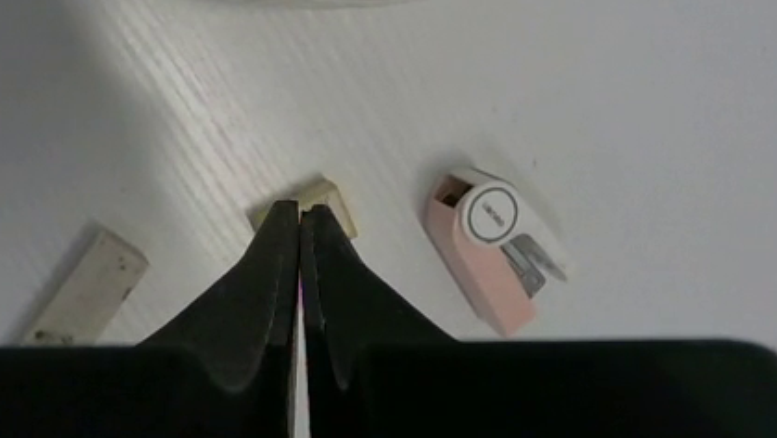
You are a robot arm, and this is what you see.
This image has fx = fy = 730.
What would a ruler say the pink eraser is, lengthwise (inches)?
2.3 inches.
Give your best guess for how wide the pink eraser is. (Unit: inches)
1.6 inches.
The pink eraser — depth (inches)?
10.8 inches.
